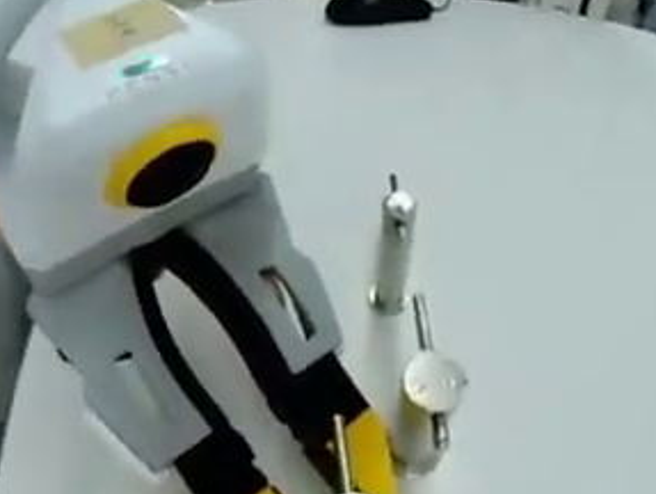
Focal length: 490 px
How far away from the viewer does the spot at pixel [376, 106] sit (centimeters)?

34.8 centimeters

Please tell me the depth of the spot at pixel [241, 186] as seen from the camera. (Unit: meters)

0.146 meters

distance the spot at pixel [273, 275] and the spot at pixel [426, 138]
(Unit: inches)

8.1 inches

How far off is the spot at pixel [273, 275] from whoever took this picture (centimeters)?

15.2 centimeters

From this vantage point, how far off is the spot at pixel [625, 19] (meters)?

2.150 meters

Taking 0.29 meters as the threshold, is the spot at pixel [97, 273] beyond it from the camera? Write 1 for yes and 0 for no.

0

